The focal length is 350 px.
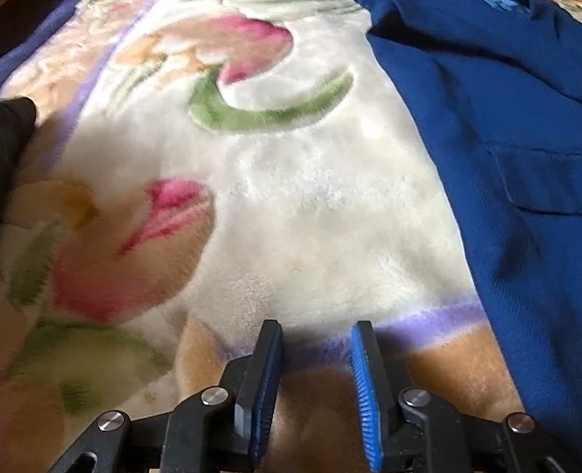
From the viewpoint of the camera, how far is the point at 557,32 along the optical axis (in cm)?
28.6

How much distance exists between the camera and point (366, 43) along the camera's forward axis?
24.5cm

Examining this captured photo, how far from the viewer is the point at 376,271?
0.131 metres

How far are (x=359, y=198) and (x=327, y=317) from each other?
59 mm

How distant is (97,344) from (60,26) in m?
0.549

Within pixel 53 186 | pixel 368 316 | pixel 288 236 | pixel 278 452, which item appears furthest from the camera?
pixel 53 186

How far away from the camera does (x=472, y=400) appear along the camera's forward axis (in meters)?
0.096

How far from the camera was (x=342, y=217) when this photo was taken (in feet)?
0.483

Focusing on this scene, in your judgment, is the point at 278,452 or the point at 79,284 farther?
the point at 79,284

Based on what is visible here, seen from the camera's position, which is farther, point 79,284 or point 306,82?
point 306,82

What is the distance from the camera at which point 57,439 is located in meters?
0.091

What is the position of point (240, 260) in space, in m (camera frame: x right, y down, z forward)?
(-0.020, 0.009, 0.137)

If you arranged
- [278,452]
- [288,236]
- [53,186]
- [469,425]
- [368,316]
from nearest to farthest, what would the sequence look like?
[469,425]
[278,452]
[368,316]
[288,236]
[53,186]

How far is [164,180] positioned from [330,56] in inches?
5.98

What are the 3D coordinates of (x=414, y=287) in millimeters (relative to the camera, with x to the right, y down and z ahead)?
(47, 19, 125)

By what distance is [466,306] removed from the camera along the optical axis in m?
0.119

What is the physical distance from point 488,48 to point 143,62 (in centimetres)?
28.3

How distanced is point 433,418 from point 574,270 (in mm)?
101

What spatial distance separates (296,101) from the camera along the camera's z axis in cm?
19.8

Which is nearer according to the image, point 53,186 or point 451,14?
point 53,186

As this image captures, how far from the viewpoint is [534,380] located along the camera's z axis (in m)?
0.086

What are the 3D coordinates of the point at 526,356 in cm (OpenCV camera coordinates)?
(7.8, 4.0, 9.1)

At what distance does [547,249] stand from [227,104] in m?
0.188
